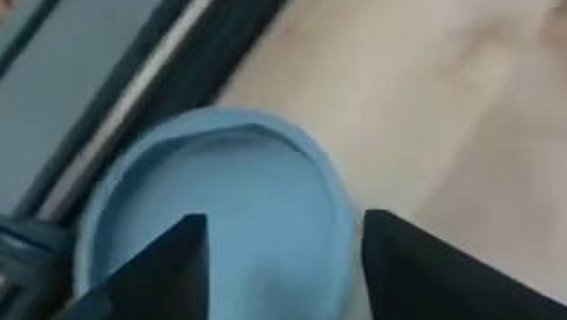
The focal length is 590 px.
From the pale-blue-topped can near column 223, row 248, how far is the spot at pixel column 454, row 297 in centimeters? Answer in a sentence.
Answer: Between the pale-blue-topped can near column 223, row 248 and the spot at pixel column 454, row 297, the distance is 6.6 centimetres.
Give the 3D distance separating the spot at pixel column 302, row 112 and the spot at pixel column 143, row 96. [centimeters] Answer in a sentence.
Answer: The estimated distance from the spot at pixel column 143, row 96 to the spot at pixel column 302, row 112 is 6.9 centimetres.
Find the depth of the pale-blue-topped can near column 223, row 248. [centimeters] Answer in a sentence.
Answer: The pale-blue-topped can near column 223, row 248 appears at a camera distance of 13.1 centimetres.
What depth does the camera see the spot at pixel column 143, row 96 at in centimeters? Answer in a sentence.
Answer: From the viewpoint of this photo, the spot at pixel column 143, row 96 is 24.6 centimetres away.
What's the z-distance of the spot at pixel column 280, row 257 from the camera in centimeters? Answer in a sentence.
Answer: The spot at pixel column 280, row 257 appears at a camera distance of 12.5 centimetres.
What is the Euclidean distance between the spot at pixel column 385, row 183 and the spot at pixel column 448, row 91 in centimeters? Answer in a sentence.
Answer: The distance of the spot at pixel column 385, row 183 from the spot at pixel column 448, row 91 is about 4.0 centimetres.
How much extra distance from the camera does the spot at pixel column 311, row 232 have compared with the spot at pixel column 454, row 297 in centimeters? Answer in a sentence.
Answer: Subtracting the depth of the spot at pixel column 454, row 297 from that of the spot at pixel column 311, row 232 gives 5.0 centimetres.
